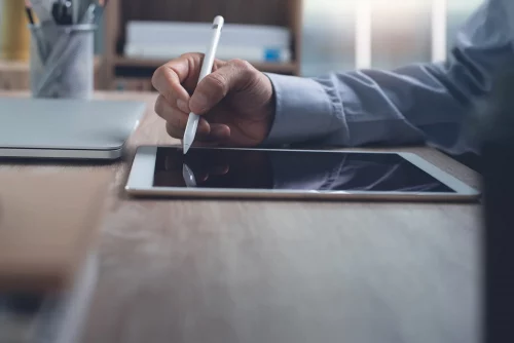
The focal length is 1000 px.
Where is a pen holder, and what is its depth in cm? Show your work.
Position in the image: (62, 61)
Opposite edges: (61, 97), (63, 26)
Apparent size = √((63 - 61)² + (97 - 26)²) = 71 px
True size ≈ 8.4 cm
Distance = focal length × true size / apparent size = 1000 × 8.4 / 71 = 118.3 cm
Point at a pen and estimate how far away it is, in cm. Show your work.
Position in the image: (202, 75)
Opposite edges: (184, 153), (220, 16)
Apparent size = √((220 - 184)² + (153 - 16)²) = 142 px
True size ≈ 11.7 cm
Distance = focal length × true size / apparent size = 1000 × 11.7 / 142 = 82.4 cm
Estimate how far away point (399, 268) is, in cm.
58.3
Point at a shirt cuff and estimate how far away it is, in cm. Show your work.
Position in the image: (298, 110)
Opposite edges: (298, 142), (299, 77)
Apparent size = √((299 - 298)² + (142 - 77)²) = 65 px
True size ≈ 6.0 cm
Distance = focal length × true size / apparent size = 1000 × 6.0 / 65 = 92.3 cm
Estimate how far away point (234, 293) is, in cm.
55.2
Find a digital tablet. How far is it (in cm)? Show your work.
Position in the image: (292, 174)
Opposite edges: (132, 170), (477, 192)
Apparent size = √((477 - 132)² + (192 - 170)²) = 346 px
True size ≈ 25.6 cm
Distance = focal length × true size / apparent size = 1000 × 25.6 / 346 = 74.0 cm
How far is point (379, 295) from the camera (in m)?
0.553
